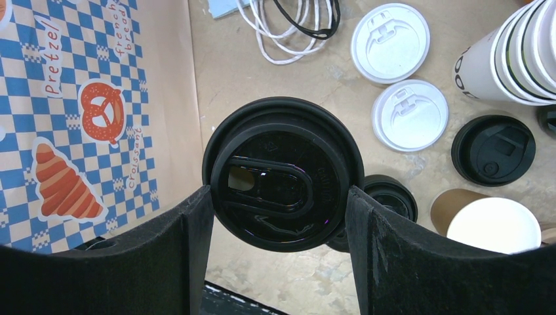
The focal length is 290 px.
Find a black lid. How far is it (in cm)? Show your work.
Location: (493, 146)
Edges: (493, 115), (493, 186)
Span in pixels = 186 - 115 = 71 px
Real span: about 8.6 cm
Depth = focal length * real span / span in pixels = 290 * 8.6 / 71 = 35.1 cm
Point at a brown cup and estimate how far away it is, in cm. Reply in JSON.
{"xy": [452, 200], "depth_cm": 32.8}
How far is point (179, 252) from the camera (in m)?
0.092
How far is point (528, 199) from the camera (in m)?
0.364
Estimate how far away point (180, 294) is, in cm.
9.3
